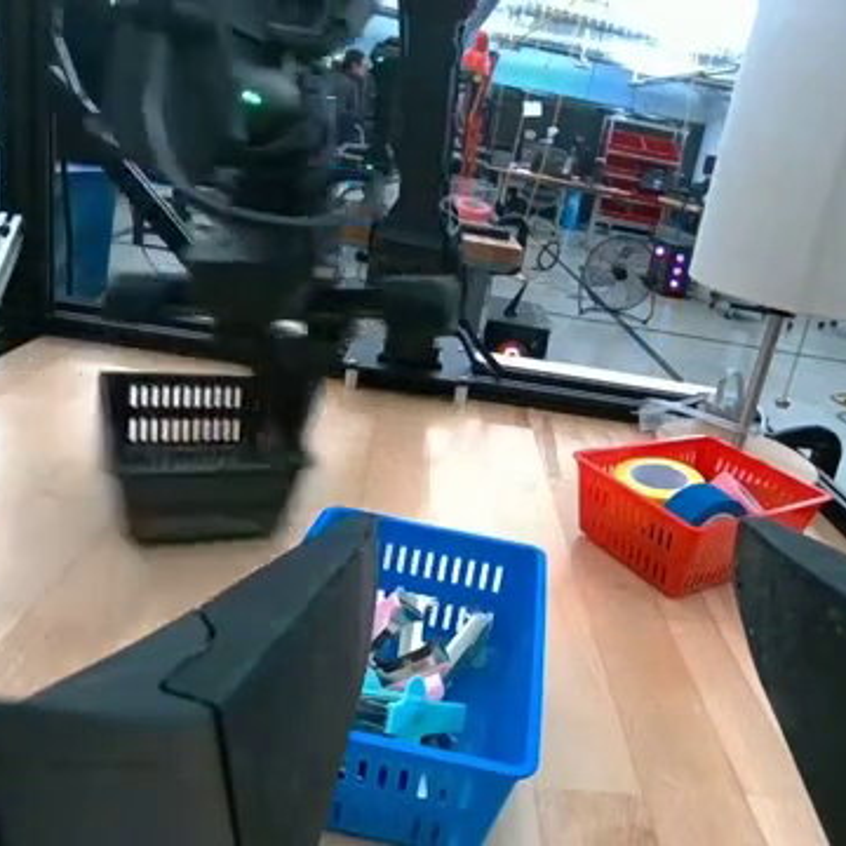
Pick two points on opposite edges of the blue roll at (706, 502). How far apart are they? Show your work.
Real span ≈ 3.9 cm
Endpoints: (671, 509), (734, 498)
Apparent span = √((734 − 671)² + (509 − 498)²) = 64 px
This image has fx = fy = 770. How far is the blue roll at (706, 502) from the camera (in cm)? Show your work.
Distance = focal length × real span / apparent span = 770 × 3.9 / 64 = 46.9 cm
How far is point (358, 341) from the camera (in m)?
0.753
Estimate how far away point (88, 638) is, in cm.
34.1
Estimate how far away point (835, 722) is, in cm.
8.1
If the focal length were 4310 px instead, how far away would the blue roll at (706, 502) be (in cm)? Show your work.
Distance = focal length × real span / apparent span = 4310 × 3.9 / 64 = 262.6 cm
